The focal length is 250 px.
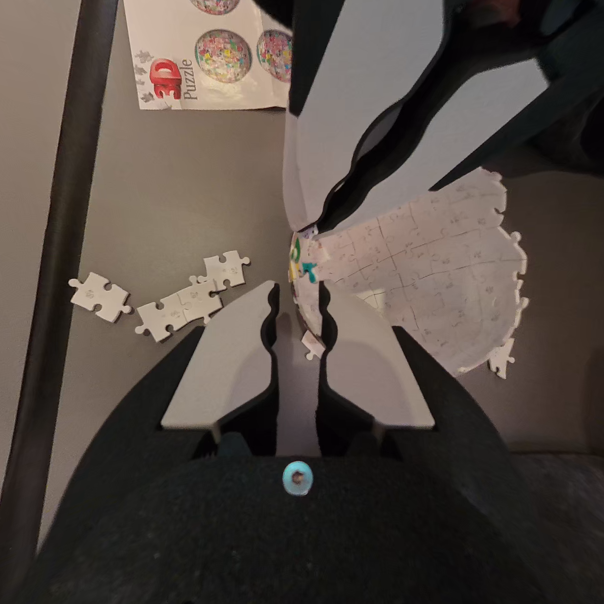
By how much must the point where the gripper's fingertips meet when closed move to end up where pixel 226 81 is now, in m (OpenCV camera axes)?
(-0.062, -0.174, 0.067)

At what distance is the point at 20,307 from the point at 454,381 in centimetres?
25.7

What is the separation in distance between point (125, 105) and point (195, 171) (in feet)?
0.226

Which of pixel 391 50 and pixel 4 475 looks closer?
pixel 391 50

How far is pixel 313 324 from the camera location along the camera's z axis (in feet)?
0.465

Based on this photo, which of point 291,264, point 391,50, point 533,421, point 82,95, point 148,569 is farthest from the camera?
point 533,421

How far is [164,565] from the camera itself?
3.9 centimetres

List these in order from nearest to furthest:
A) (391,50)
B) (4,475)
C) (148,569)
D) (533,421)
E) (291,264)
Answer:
(148,569) < (391,50) < (291,264) < (4,475) < (533,421)

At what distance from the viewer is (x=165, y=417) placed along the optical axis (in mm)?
64

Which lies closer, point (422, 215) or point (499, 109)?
point (499, 109)

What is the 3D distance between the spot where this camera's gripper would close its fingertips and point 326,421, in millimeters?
81

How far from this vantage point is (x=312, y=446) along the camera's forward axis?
0.207 metres

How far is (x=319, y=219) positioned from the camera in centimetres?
10.9

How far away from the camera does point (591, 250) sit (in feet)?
0.925

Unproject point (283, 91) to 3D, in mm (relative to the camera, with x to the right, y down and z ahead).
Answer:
(-16, -182, 219)

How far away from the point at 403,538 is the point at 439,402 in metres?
0.035

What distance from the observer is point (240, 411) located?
0.065 metres

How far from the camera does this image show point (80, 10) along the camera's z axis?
0.191 m

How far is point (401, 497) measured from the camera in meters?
0.047

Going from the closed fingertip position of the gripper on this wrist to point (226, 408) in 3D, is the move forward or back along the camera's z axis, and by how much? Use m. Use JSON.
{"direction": "back", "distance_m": 0.078}

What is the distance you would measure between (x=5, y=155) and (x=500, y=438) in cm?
30.9

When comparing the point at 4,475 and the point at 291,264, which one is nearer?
the point at 291,264

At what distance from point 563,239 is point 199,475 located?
1.285ft

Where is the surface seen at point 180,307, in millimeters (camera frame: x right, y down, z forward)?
(-92, 4, 191)

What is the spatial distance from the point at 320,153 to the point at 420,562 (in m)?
0.102

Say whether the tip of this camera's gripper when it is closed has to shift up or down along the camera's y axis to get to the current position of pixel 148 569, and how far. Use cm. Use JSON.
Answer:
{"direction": "down", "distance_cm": 5.0}

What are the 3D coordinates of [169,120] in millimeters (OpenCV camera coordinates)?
(-104, -143, 200)
